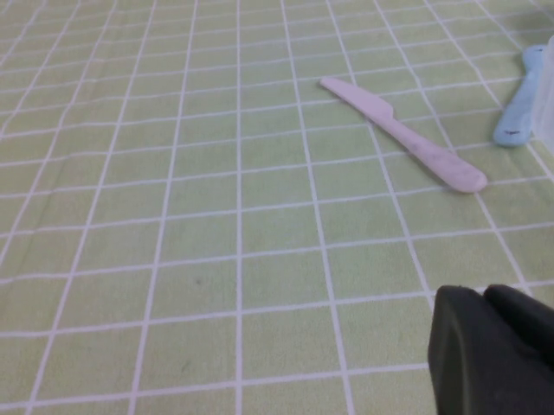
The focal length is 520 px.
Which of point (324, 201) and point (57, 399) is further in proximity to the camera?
point (324, 201)

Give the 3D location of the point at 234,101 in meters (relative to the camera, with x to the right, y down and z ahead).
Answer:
(-0.037, -0.093, 0.438)

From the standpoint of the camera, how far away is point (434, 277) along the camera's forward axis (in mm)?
277

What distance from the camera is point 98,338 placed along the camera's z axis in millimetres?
271

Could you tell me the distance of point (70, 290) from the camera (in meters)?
0.297

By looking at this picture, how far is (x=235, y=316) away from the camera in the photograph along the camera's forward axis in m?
0.272

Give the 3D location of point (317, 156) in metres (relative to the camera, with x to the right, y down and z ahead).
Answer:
(0.027, -0.040, 0.368)

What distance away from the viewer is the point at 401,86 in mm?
428

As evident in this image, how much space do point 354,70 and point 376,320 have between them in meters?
0.264

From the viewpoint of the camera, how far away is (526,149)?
34.7 cm

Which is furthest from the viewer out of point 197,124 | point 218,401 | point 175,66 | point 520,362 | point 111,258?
point 175,66

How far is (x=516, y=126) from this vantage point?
35.1 cm

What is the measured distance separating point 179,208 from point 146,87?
177 millimetres

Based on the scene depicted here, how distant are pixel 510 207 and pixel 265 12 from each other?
37.1cm

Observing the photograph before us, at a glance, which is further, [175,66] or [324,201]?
[175,66]

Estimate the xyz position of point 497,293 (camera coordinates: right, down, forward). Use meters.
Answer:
(0.045, 0.017, 0.109)

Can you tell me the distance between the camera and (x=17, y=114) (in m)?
0.457

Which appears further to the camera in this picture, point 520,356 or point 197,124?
point 197,124

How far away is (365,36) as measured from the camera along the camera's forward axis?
0.504 meters

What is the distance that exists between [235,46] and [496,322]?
46.8 centimetres

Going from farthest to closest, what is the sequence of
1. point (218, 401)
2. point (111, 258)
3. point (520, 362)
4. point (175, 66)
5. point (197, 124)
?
point (175, 66)
point (197, 124)
point (111, 258)
point (218, 401)
point (520, 362)

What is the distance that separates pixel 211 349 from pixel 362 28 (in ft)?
1.232

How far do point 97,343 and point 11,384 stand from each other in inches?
1.67
